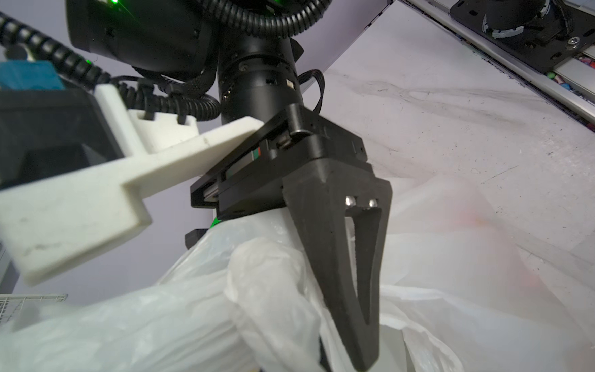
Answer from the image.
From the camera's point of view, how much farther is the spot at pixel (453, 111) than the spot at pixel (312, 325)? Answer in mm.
286 mm
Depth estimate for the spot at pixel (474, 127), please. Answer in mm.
335 mm
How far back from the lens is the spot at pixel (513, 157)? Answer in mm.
297 mm
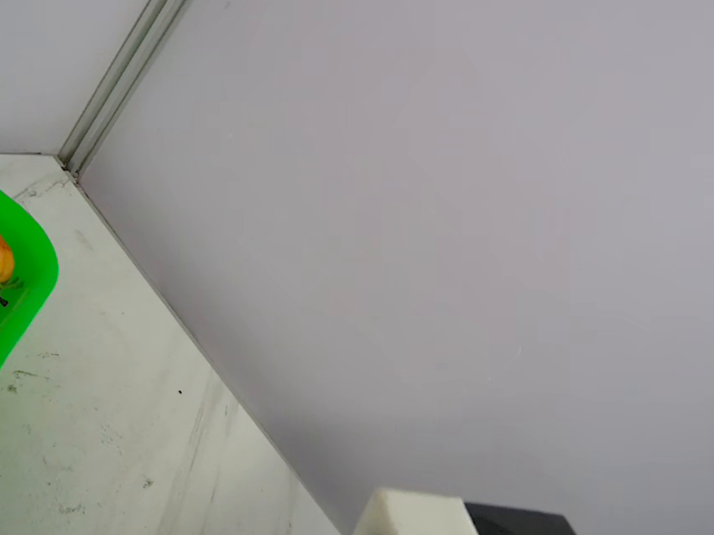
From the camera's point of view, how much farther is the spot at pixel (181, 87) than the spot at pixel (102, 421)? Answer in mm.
221 mm
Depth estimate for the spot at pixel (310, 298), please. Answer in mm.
713 mm
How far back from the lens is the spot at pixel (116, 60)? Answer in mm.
713 mm
